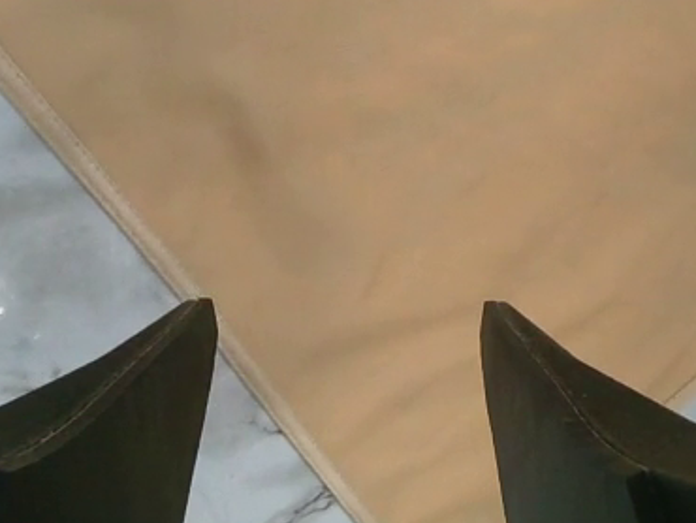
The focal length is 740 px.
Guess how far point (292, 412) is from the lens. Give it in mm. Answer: 278 mm.
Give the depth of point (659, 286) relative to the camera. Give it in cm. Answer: 35.9 cm.
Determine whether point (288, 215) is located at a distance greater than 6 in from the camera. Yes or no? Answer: Yes.
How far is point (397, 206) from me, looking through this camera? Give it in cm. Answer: 27.5 cm.
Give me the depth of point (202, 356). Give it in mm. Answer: 140 mm.
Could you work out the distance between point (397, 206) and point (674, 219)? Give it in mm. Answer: 160 mm.
